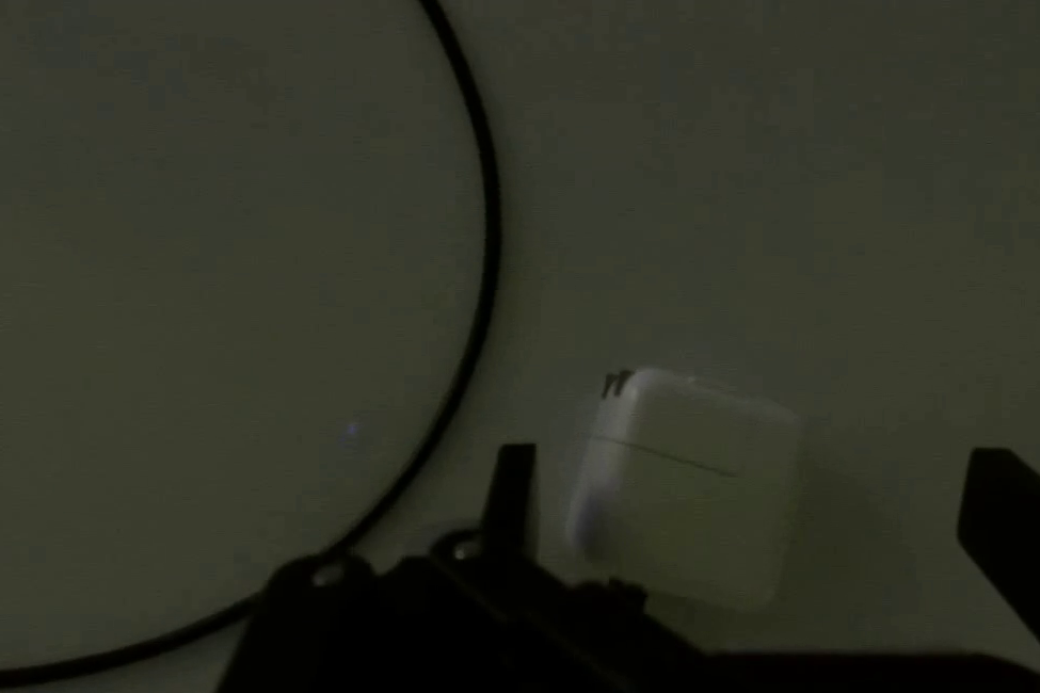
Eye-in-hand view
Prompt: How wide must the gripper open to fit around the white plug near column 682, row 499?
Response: Somewhere near 4.6 cm.

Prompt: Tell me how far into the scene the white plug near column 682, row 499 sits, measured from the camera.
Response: Approximately 16.2 cm.

